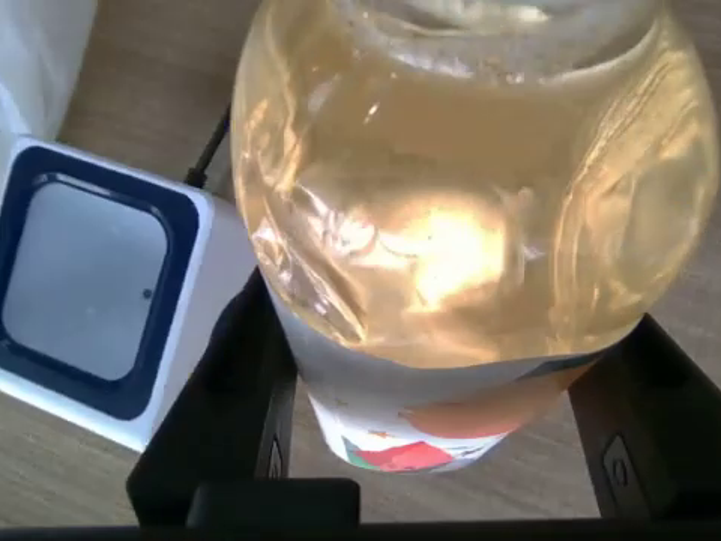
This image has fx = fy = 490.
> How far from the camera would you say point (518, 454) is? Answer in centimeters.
around 20.6 centimeters
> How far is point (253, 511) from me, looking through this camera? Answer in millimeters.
around 62 millimeters
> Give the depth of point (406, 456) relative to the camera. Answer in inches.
around 4.3 inches
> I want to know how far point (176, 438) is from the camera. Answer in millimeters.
around 73 millimeters
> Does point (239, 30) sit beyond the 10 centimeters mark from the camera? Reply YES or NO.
YES
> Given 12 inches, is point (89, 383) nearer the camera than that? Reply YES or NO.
YES
